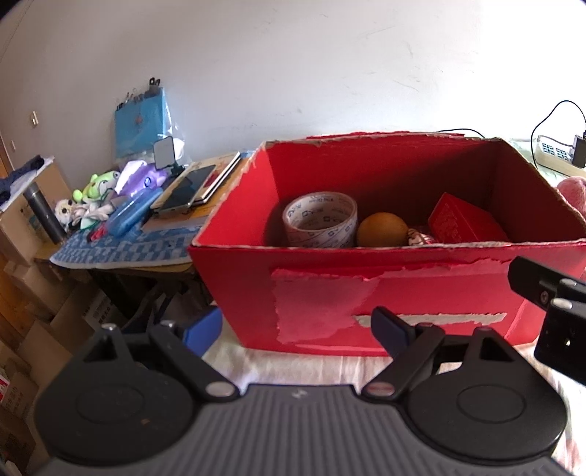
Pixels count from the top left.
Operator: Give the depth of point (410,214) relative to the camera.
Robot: ~12.9 in
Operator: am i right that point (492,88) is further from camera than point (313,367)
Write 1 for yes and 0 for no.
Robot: 1
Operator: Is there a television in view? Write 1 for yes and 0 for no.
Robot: 0
